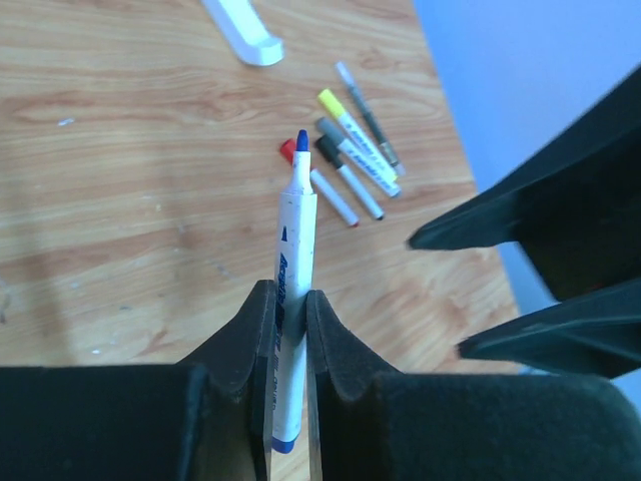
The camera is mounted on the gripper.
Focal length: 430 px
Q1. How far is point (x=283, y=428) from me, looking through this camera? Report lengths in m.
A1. 0.148 m

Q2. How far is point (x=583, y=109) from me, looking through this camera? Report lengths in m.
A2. 0.589 m

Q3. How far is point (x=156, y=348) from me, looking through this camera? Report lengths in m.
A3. 0.265 m

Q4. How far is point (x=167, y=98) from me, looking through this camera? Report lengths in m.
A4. 0.314 m

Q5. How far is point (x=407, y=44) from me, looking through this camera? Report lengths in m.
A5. 0.595 m

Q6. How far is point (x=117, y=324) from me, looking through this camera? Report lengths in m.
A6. 0.252 m

